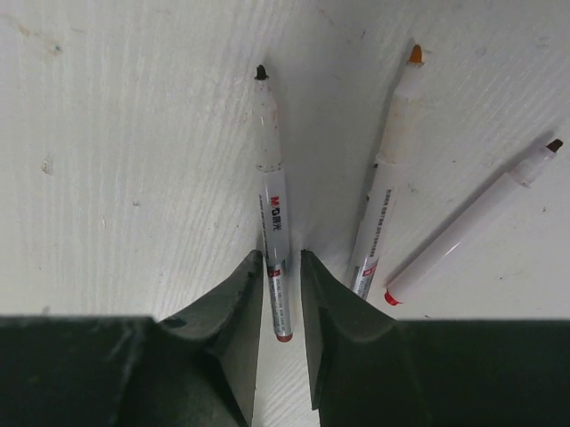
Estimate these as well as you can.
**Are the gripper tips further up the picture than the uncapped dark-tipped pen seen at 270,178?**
No.

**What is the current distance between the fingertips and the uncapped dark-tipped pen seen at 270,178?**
About 40 millimeters.

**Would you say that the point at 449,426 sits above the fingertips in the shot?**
No.

